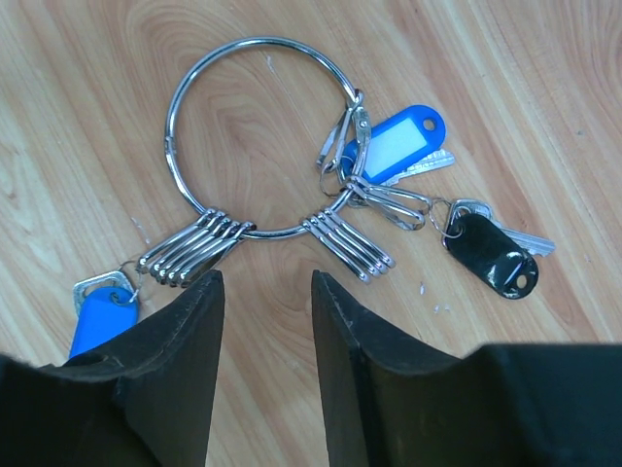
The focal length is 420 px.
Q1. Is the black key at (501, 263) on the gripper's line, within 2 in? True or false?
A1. false

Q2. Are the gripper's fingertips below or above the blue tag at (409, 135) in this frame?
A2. below

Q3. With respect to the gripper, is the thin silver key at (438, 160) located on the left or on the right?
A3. right

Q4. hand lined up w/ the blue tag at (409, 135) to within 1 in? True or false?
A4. false

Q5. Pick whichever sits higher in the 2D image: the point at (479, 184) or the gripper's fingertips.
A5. the point at (479, 184)

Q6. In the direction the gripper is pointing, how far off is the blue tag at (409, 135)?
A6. approximately 2.5 in

